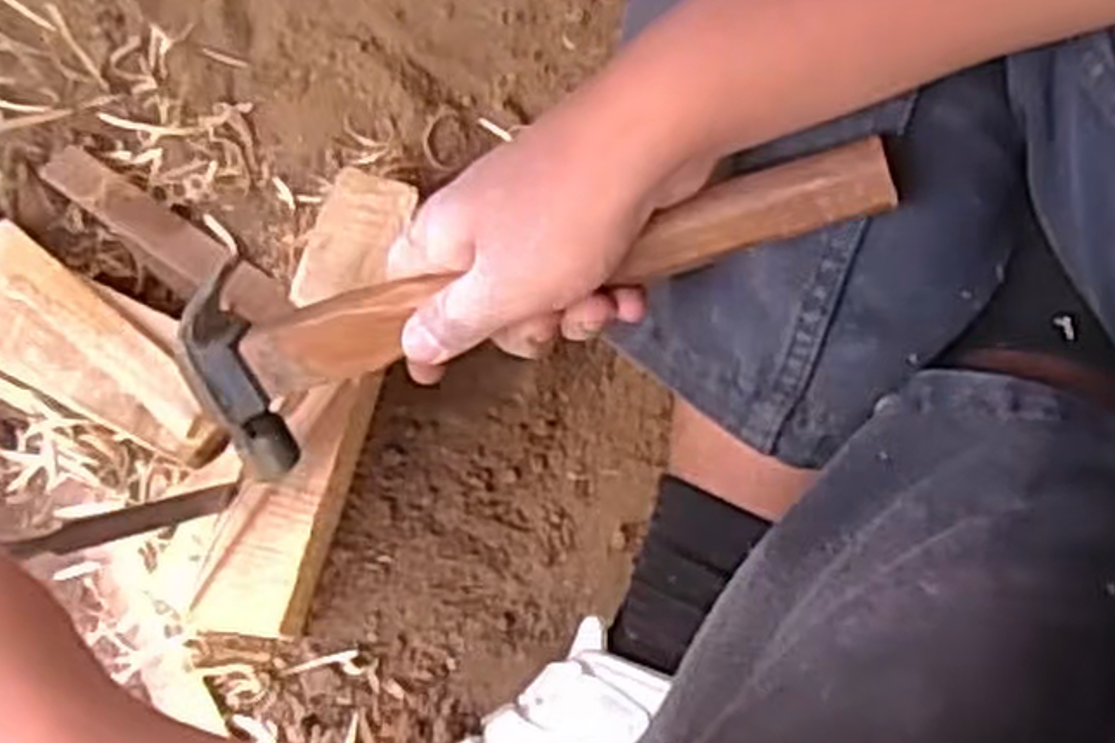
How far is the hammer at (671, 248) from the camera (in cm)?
46.2
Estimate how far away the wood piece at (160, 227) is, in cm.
59.1
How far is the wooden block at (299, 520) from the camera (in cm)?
55.5
